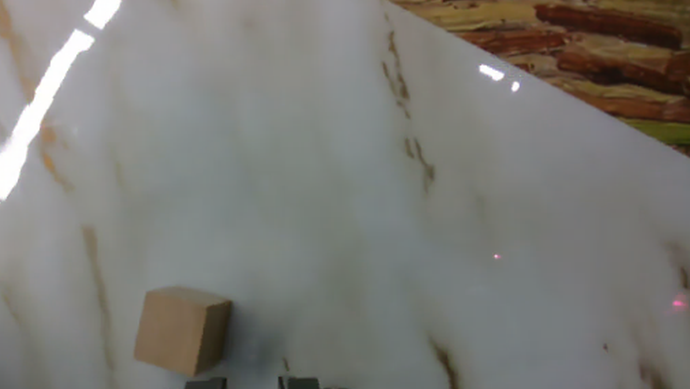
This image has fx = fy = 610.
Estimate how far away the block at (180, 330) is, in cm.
28.0
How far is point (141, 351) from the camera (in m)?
0.27
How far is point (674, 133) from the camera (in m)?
0.24
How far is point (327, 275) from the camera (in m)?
0.28
